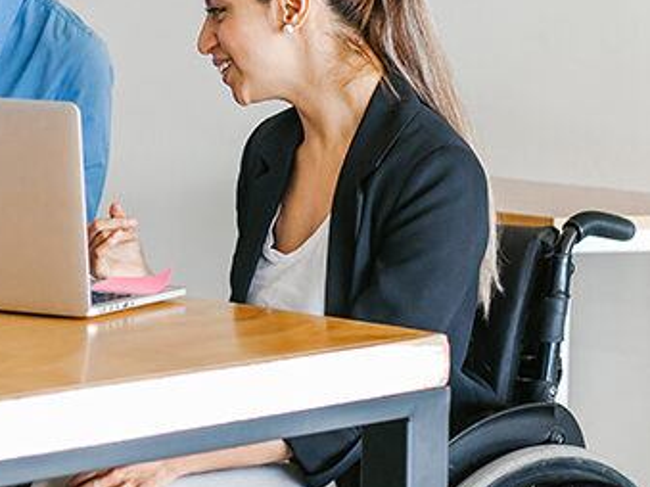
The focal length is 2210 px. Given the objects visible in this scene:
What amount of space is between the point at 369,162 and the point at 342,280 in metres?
0.12

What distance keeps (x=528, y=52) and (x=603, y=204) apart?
37cm

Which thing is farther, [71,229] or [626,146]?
[626,146]

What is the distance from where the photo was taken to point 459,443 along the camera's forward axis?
6.98ft

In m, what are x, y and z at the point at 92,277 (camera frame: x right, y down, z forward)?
(-0.22, 0.03, 2.06)

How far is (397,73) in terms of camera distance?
2.26 m

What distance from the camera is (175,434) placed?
163cm

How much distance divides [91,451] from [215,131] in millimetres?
2046

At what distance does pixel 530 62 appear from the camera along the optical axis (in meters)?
3.14

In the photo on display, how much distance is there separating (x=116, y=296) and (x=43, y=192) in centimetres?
15

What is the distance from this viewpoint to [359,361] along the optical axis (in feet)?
5.72

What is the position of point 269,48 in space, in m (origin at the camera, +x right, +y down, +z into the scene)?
(-0.06, -0.20, 2.24)

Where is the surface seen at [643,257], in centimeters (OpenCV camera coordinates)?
(44, 2, 308)

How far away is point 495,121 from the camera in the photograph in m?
3.19

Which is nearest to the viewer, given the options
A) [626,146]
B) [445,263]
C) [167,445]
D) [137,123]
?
[167,445]

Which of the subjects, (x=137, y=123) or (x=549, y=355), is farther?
(x=137, y=123)

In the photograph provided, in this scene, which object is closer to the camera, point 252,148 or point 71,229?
point 71,229

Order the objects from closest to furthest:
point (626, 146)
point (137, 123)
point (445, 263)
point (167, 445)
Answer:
point (167, 445) < point (445, 263) < point (626, 146) < point (137, 123)

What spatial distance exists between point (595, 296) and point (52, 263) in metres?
1.42

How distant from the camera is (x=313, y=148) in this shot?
2.32m

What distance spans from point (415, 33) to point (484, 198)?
0.74ft

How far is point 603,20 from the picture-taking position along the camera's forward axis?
305 centimetres

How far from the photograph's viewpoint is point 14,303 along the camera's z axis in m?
1.87
